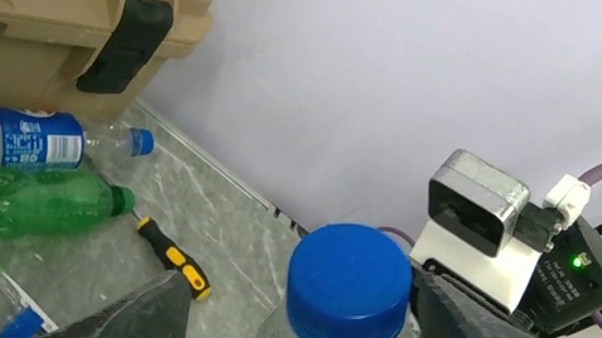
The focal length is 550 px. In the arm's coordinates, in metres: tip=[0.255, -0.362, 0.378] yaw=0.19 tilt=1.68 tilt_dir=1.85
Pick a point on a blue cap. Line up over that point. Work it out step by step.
Blue cap: at (350, 266)
Spot straight below the gripper: (301, 282)
Offset right in the image ≈ -0.002 m
Offset up in the image ≈ -0.011 m, ignoring height (the point only appears above the landing spot because of the viewpoint)
Image right, in the arm's axes = (cos(yaw), sin(yaw)) = (cos(0.19), sin(0.19)) = (0.982, 0.189)
Image up, in the arm's axes = (-sin(yaw), cos(yaw)) = (-0.189, 0.982)
Move = offset right × image right + offset up × image up = -0.002 × (0.982, 0.189) + (-0.011) × (-0.189, 0.982) = (0.000, -0.011) m
New position = tip + move = (0.255, -0.362) + (0.000, -0.011) = (0.255, -0.373) m
Length of the move = √(0.000² + (-0.011)²) = 0.011 m
Lined up before moving (within 0.02 m)? 0.011 < 0.02, so yes
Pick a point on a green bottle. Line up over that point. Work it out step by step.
Green bottle: at (59, 202)
Spot straight below the gripper: (301, 282)
Offset right in the image ≈ -0.050 m
Offset up in the image ≈ 0.259 m
Image right, in the arm's axes = (cos(yaw), sin(yaw)) = (cos(0.19), sin(0.19)) = (0.982, 0.189)
Image up, in the arm's axes = (-sin(yaw), cos(yaw)) = (-0.189, 0.982)
Move = offset right × image right + offset up × image up = -0.050 × (0.982, 0.189) + 0.259 × (-0.189, 0.982) = (-0.098, 0.245) m
New position = tip + move = (0.255, -0.362) + (-0.098, 0.245) = (0.157, -0.117) m
Length of the move = √((-0.098)² + 0.245²) = 0.264 m
Lined up before moving (within 0.02 m)? 0.264 ≥ 0.02, so no
